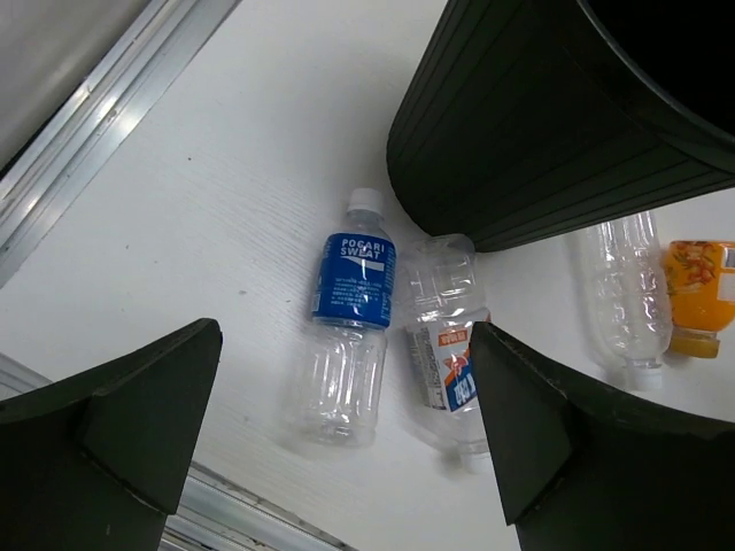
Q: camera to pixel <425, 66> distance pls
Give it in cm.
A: Depth: 31.8 centimetres.
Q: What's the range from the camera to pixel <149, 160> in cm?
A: It's 38.3 centimetres away.
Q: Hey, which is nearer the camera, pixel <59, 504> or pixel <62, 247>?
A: Closer: pixel <59, 504>
